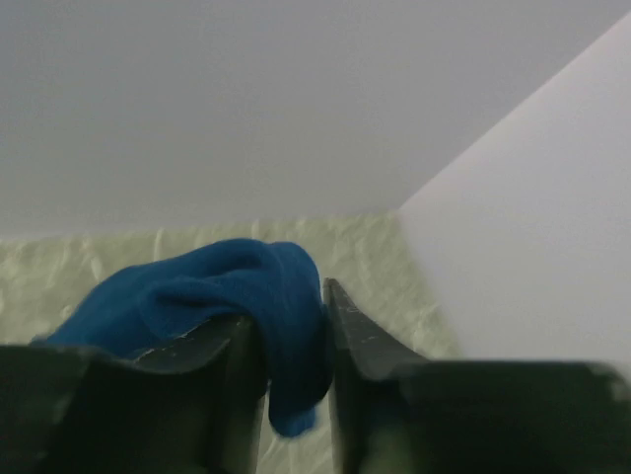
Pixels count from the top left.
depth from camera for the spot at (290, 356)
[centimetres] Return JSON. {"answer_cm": 11.7}
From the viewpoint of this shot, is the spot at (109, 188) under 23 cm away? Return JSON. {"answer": false}
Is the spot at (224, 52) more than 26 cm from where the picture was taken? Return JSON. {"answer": true}
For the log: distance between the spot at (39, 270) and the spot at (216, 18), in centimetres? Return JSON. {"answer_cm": 35.0}
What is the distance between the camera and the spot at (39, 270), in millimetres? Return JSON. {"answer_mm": 444}
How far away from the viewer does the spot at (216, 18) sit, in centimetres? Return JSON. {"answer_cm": 30.5}
